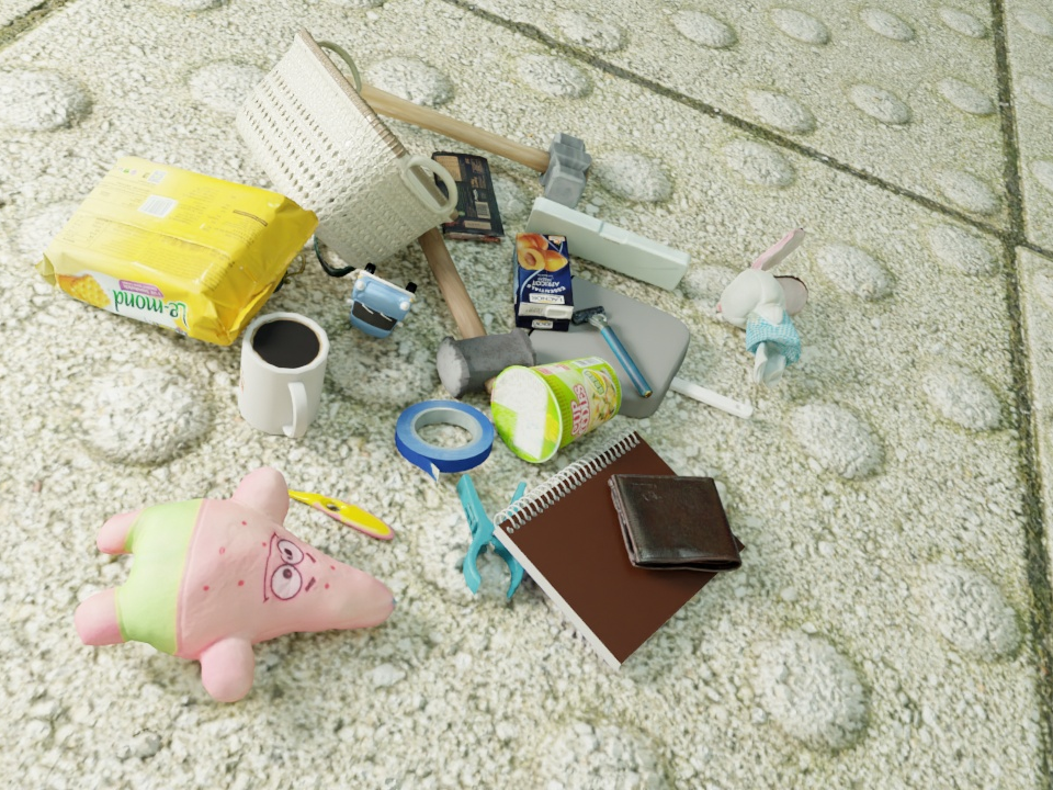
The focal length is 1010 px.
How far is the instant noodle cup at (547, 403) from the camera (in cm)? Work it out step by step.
Edges: (490, 403), (621, 403)
Actual size ≈ 13.2 cm
Size in pixels = 621 − 490 = 131 px
Distance from the camera = focal length × actual size ÷ size in pixels = 1010 × 13.2 ÷ 131 = 101.8 cm
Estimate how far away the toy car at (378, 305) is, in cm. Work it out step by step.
Edges: (387, 281), (364, 333)
Actual size ≈ 5.7 cm
Size in pixels = √((387 − 364)² + (333 − 281)²) = 57 px
Distance from the camera = focal length × actual size ÷ size in pixels = 1010 × 5.7 ÷ 57 = 101.0 cm
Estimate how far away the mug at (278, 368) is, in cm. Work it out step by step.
Edges: (289, 312), (290, 438)
Actual size ≈ 11.6 cm
Size in pixels = √((290 − 289)² + (438 − 312)²) = 126 px
Distance from the camera = focal length × actual size ÷ size in pixels = 1010 × 11.6 ÷ 126 = 93.0 cm
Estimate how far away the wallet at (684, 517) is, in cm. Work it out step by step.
Edges: (625, 542), (742, 543)
Actual size ≈ 11.2 cm
Size in pixels = √((742 − 625)² + (543 − 542)²) = 117 px
Distance from the camera = focal length × actual size ÷ size in pixels = 1010 × 11.2 ÷ 117 = 96.7 cm
